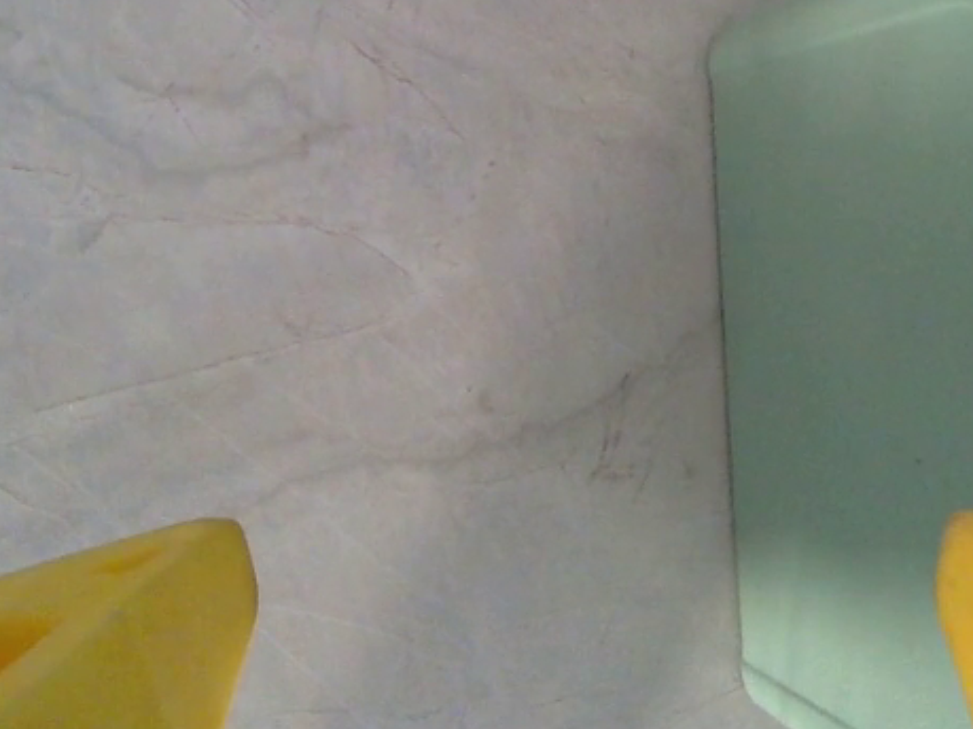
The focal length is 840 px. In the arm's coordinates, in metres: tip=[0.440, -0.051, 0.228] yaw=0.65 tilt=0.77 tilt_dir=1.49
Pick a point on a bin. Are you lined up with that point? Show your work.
Bin: at (938, 327)
Spot straight below the gripper: (240, 405)
Offset right in the image ≈ 0.182 m
Offset up in the image ≈ 0.023 m
Image right, in the arm's axes = (cos(yaw), sin(yaw)) = (cos(0.65), sin(0.65)) = (0.796, 0.605)
Image up, in the arm's axes = (-sin(yaw), cos(yaw)) = (-0.605, 0.796)
Move = offset right * image right + offset up * image up = 0.182 * (0.796, 0.605) + 0.023 * (-0.605, 0.796) = (0.131, 0.128) m
Target = tip + move = (0.440, -0.051) + (0.131, 0.128) = (0.571, 0.077) m
Length of the move = sqrt(0.131^2 + 0.128^2) = 0.183 m
Lined up (within 0.02 m)? 0.183 >= 0.02, so no
